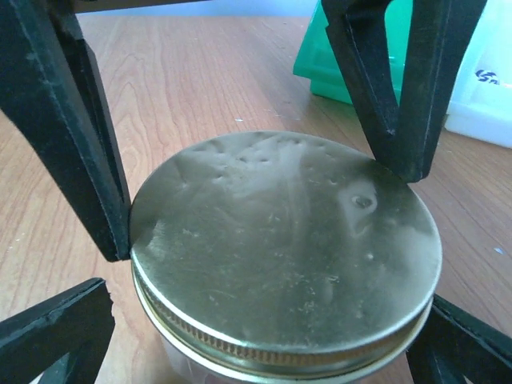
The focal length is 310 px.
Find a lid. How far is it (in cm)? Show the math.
Pixel: (286, 255)
Endpoints: (132, 253), (441, 253)
Apparent span = 441 - 132 = 309 px
Real span ≈ 7.4 cm
Distance from the camera = focal length · real span / apparent span = 310 · 7.4 / 309 = 7.4 cm
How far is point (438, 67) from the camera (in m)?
0.078
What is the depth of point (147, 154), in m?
0.214
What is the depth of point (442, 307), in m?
0.077
